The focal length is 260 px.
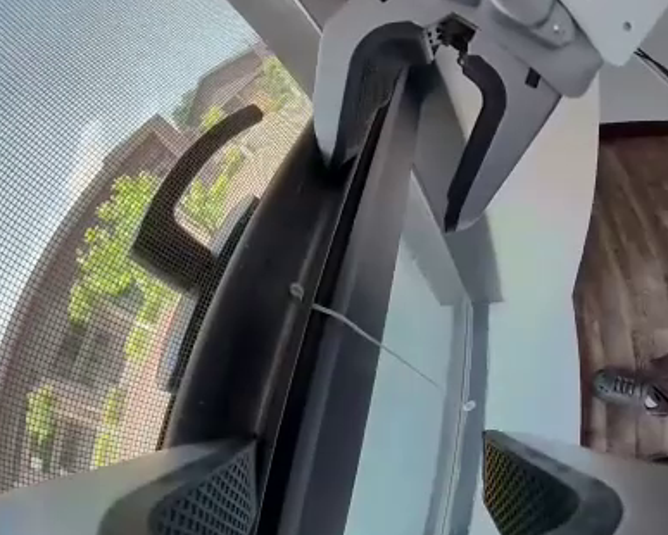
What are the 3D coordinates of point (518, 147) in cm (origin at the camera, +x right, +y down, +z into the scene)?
(7.5, -5.4, 9.2)

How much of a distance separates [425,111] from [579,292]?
0.860 m

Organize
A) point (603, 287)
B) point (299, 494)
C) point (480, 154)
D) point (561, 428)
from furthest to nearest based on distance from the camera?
point (603, 287) > point (561, 428) > point (480, 154) > point (299, 494)

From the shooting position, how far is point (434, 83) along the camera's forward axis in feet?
1.159

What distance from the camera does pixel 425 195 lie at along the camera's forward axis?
52.7 cm

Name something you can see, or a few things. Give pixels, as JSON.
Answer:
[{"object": "black handle", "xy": [168, 228]}, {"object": "thin cord", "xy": [373, 340]}]

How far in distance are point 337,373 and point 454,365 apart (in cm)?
80.1

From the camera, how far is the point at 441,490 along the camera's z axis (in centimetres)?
55.3

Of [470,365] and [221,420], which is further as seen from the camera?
[470,365]

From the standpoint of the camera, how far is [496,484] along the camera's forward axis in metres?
0.059

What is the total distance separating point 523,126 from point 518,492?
13.4 centimetres

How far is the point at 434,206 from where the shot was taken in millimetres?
541

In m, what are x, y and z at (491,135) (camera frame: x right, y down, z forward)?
(0.063, -0.058, 0.094)

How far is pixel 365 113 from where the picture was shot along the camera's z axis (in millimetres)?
126

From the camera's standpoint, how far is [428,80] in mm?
351

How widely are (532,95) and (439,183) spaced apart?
44.8 cm

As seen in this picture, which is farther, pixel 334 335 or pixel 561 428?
pixel 561 428

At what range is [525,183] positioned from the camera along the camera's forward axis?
424 mm
